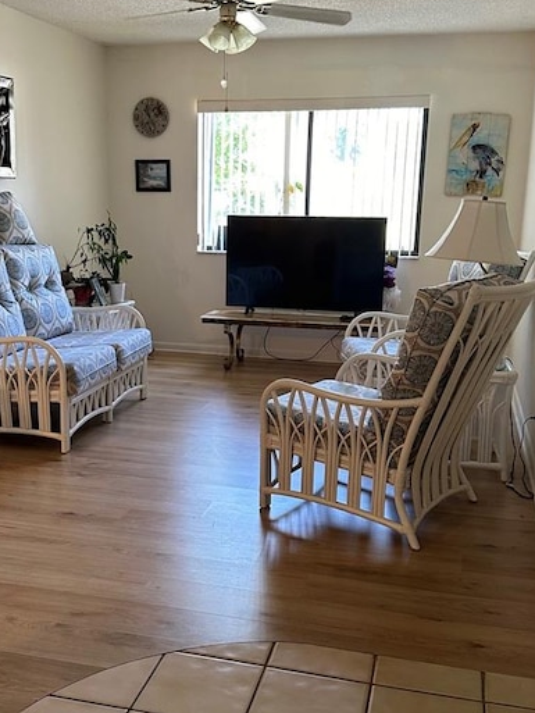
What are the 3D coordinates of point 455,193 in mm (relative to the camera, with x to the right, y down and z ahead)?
(1412, -1226, 6096)

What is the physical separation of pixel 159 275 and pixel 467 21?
3.05 meters

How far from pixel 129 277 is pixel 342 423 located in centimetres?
405

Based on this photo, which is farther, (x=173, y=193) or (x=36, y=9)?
(x=173, y=193)

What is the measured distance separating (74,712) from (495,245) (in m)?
2.73

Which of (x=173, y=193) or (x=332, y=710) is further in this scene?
(x=173, y=193)

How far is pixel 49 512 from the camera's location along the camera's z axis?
3.32 meters

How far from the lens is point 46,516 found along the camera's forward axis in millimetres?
3281

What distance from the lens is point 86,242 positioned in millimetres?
6360

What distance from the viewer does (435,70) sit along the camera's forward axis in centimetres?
595

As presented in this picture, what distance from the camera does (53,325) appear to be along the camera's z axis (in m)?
4.83

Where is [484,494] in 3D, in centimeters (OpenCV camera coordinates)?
(98, 63, 365)

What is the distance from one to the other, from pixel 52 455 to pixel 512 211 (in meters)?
3.92

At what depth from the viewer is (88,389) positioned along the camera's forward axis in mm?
4204

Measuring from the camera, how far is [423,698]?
2153 millimetres

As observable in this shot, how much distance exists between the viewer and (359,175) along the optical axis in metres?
6.27

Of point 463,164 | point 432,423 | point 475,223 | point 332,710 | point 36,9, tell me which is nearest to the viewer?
point 332,710

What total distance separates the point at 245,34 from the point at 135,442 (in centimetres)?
223

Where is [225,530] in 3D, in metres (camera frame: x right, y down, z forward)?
(-0.17, 0.70, 3.19)

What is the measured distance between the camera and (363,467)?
313 centimetres

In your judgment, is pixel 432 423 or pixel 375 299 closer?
pixel 432 423

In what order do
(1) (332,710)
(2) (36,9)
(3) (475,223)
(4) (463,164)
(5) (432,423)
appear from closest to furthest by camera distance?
1. (1) (332,710)
2. (5) (432,423)
3. (3) (475,223)
4. (2) (36,9)
5. (4) (463,164)

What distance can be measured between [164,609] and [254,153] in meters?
4.59
